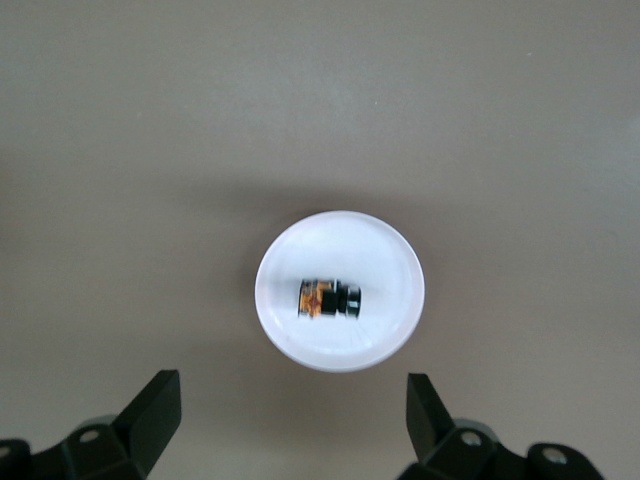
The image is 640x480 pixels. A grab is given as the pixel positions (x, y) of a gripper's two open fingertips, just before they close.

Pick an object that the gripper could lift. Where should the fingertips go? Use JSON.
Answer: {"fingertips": [[323, 263], [329, 324]]}

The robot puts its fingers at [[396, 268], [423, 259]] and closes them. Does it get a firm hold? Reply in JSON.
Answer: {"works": true}

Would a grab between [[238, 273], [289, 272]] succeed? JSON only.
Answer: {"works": true}

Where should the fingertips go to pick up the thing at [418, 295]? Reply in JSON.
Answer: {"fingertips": [[249, 306], [280, 301]]}

